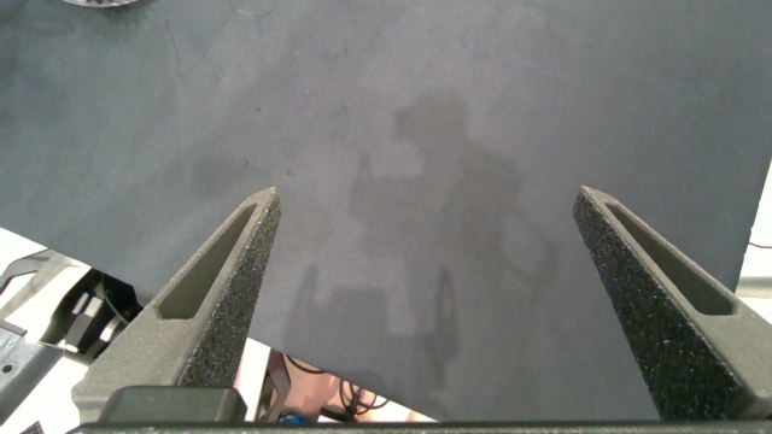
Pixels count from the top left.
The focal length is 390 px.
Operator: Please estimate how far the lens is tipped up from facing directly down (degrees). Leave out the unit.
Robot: 9
